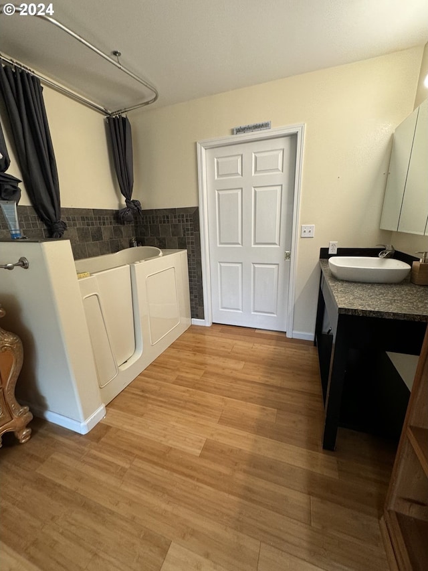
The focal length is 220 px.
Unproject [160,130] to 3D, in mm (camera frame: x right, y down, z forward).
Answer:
(-552, -1591, 2232)

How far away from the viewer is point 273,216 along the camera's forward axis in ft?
6.90

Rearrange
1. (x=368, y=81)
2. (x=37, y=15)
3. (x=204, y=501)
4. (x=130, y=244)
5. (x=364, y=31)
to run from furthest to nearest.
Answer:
(x=130, y=244)
(x=368, y=81)
(x=364, y=31)
(x=37, y=15)
(x=204, y=501)

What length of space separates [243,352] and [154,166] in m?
2.14

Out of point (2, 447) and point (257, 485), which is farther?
point (2, 447)

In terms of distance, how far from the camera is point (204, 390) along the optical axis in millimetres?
1607

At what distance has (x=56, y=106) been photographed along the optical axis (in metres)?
1.78

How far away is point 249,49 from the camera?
4.87 feet

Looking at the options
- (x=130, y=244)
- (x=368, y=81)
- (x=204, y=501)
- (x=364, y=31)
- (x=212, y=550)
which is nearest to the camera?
(x=212, y=550)

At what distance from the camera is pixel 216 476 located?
3.44 feet

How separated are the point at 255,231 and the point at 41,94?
77.4 inches

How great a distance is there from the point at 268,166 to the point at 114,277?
5.48 ft

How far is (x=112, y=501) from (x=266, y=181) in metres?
2.42

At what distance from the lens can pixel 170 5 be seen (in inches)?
45.8

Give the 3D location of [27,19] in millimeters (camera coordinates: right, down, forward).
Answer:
(-1041, -1479, 1213)

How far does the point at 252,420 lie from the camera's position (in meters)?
1.34

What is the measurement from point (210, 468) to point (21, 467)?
38.4 inches

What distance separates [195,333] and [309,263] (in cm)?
140

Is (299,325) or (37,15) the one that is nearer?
(37,15)

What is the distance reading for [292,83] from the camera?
69.8 inches

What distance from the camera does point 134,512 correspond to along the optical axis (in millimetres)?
928

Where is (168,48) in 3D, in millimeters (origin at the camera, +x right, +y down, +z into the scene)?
(-308, -1593, 1465)

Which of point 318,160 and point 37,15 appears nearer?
point 37,15
